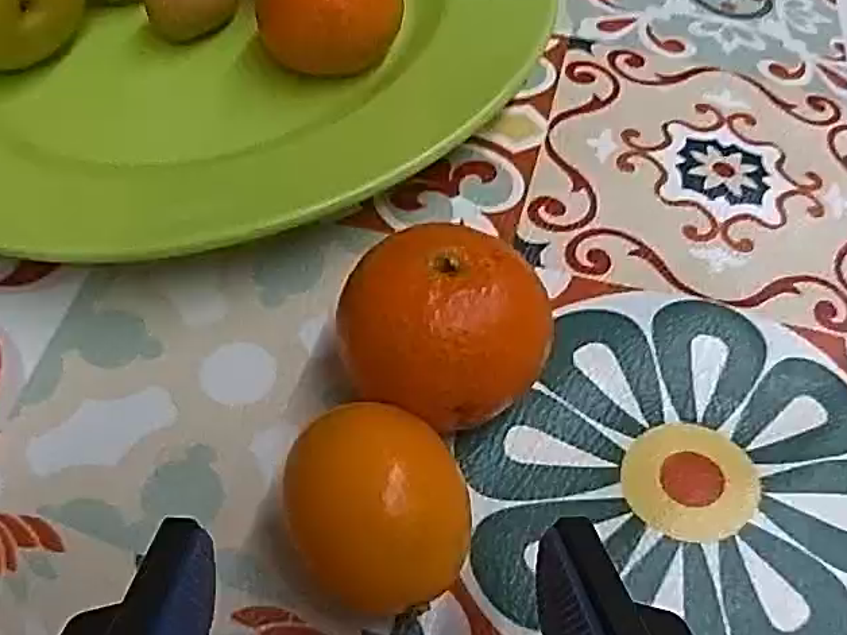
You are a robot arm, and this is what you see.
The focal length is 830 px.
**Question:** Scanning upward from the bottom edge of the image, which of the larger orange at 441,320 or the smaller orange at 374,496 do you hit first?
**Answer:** the smaller orange

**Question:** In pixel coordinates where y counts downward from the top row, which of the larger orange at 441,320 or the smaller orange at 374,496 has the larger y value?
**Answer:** the smaller orange

